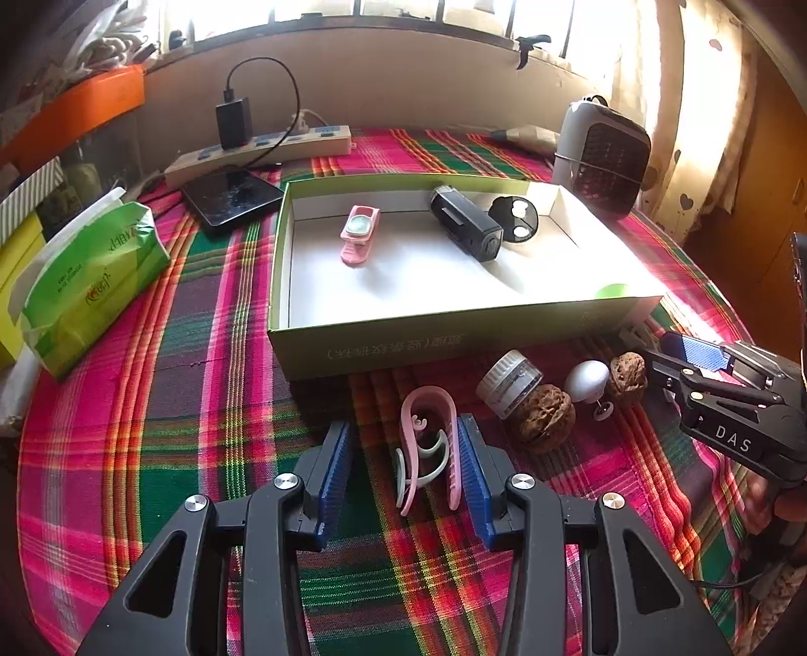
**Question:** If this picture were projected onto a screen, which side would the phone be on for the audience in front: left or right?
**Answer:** Left.

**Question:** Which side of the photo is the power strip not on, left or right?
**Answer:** Right.

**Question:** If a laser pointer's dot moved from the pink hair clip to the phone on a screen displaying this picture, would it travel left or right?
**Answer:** Left.

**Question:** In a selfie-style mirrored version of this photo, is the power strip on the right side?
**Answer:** Yes.

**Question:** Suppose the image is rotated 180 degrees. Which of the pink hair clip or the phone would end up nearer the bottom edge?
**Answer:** The phone.

